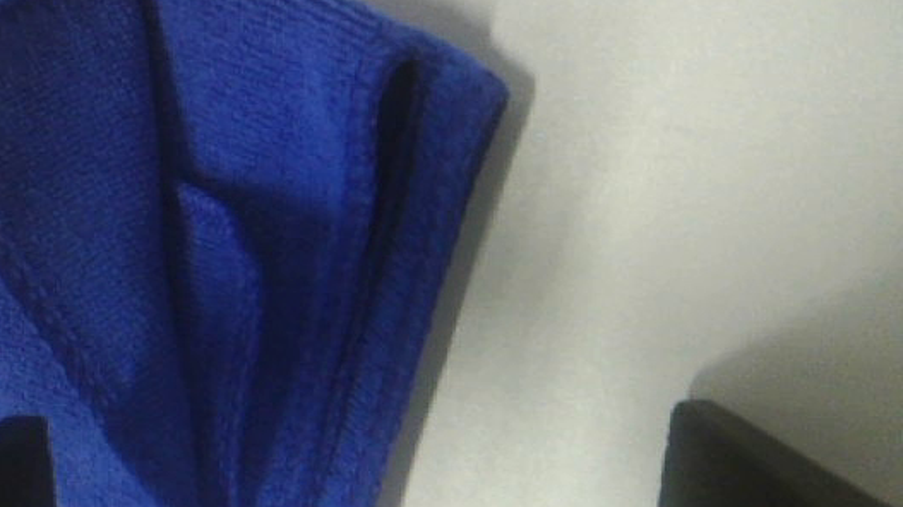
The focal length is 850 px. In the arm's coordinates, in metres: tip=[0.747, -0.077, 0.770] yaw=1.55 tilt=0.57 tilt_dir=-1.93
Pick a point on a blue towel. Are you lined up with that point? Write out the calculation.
Blue towel: at (139, 184)
Where the gripper would land: (450, 400)
Offset right in the picture ≈ -0.049 m
Offset up in the picture ≈ 0.036 m
Picture right, in the arm's axes = (cos(yaw), sin(yaw)) = (cos(1.55), sin(1.55)) = (0.021, 1.000)
Picture up, in the arm's axes = (-sin(yaw), cos(yaw)) = (-1.000, 0.021)
Move = offset right · picture right + offset up · picture up = -0.049 · (0.021, 1.000) + 0.036 · (-1.000, 0.021) = (-0.037, -0.048) m
Goal = tip + move = (0.747, -0.077) + (-0.037, -0.048) = (0.710, -0.125) m
Distance to move = √((-0.037)² + (-0.048)²) = 0.061 m
Lined up (within 0.02 m)? 0.061 ≥ 0.02, so no
